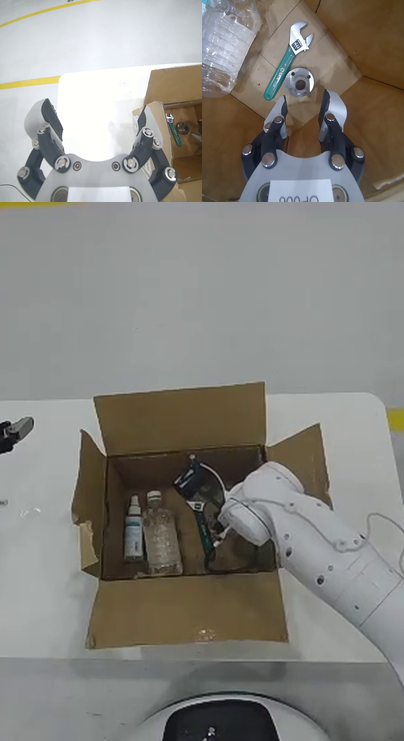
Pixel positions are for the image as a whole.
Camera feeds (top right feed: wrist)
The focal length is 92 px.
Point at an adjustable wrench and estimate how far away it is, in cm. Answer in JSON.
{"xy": [285, 71], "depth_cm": 16.0}
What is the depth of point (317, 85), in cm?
18.0
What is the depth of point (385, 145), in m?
0.084
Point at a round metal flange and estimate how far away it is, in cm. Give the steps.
Position in the image: (299, 82)
Edges: (285, 87), (313, 77)
Size in the image = sqrt((313 - 285)^2 + (87 - 77)^2) = 30 px
Physical size: about 5.6 cm
Depth = focal length * physical size / size in the image = 92 * 5.6 / 30 = 17.2 cm
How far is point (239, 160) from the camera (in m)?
0.126
